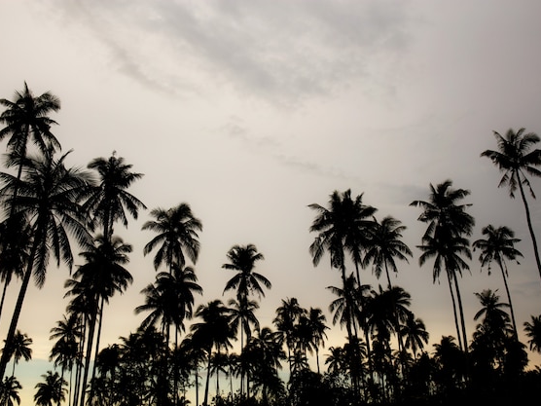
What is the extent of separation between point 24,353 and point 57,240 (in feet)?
172

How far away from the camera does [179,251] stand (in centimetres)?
3971

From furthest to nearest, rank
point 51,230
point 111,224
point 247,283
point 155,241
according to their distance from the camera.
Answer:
point 247,283 > point 155,241 > point 111,224 > point 51,230

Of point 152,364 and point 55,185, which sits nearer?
point 55,185

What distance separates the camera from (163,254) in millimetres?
39839

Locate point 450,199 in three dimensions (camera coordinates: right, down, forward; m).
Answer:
(17.56, -0.37, 37.88)

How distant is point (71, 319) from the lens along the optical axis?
49358mm

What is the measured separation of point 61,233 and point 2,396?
61.5 m

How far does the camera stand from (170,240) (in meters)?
39.9

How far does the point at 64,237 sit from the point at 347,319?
2509 centimetres

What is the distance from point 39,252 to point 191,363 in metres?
41.3

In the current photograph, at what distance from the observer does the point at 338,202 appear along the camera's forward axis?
37.6 m

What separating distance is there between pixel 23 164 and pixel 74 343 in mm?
41945

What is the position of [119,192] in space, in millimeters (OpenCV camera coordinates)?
(-12698, -889, 31999)

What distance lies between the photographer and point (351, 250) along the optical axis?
36.7 metres

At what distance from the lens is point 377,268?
43562mm

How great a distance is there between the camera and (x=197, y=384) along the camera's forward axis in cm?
5235

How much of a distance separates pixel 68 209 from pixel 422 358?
2217 inches

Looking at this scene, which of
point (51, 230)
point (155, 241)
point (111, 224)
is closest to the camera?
point (51, 230)

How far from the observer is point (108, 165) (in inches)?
1278

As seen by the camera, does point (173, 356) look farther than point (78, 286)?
Yes

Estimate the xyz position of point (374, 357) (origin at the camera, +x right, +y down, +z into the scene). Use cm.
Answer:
(1344, 2008, 5002)

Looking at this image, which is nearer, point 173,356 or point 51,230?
point 51,230
